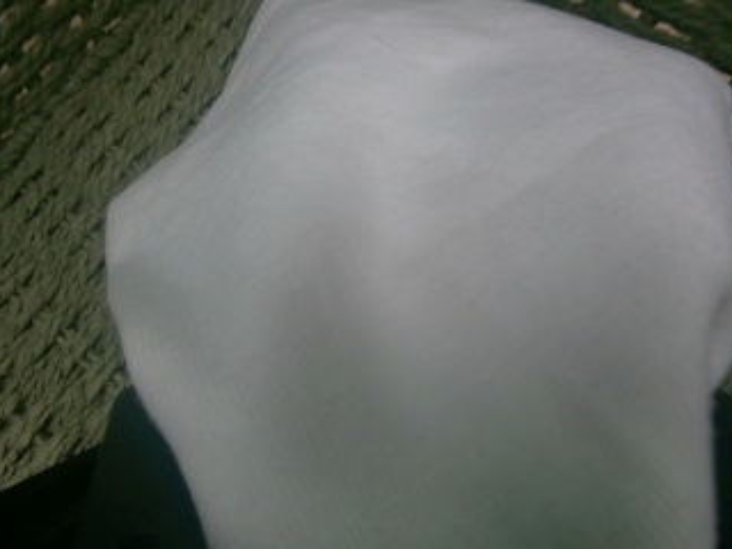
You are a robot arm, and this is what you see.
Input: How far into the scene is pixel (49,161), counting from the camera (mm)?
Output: I'd say 146 millimeters.
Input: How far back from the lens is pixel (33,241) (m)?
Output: Approximately 0.139 meters.
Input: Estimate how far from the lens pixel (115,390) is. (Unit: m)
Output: It's 0.128 meters away.
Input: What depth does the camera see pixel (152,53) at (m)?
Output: That's 0.155 meters.
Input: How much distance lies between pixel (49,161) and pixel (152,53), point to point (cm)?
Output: It's about 4.6 centimeters.
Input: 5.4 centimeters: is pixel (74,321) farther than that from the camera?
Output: Yes
